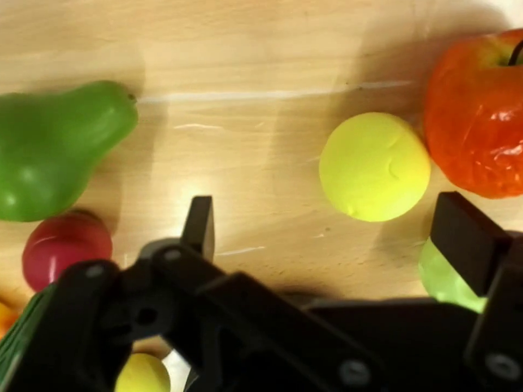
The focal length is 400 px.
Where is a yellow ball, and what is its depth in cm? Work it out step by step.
Pixel: (374, 166)
Opposite edges: (341, 123), (405, 212)
Apparent span = √((405 - 341)² + (212 - 123)²) = 110 px
Real span ≈ 5.9 cm
Distance from the camera = focal length × real span / apparent span = 400 × 5.9 / 110 = 21.5 cm
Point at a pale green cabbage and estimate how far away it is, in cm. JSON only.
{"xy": [444, 277], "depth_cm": 26.6}
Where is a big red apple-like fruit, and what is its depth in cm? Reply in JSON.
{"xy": [512, 116], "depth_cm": 16.7}
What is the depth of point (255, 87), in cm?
22.4
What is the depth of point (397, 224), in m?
0.279
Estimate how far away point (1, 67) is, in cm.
22.0
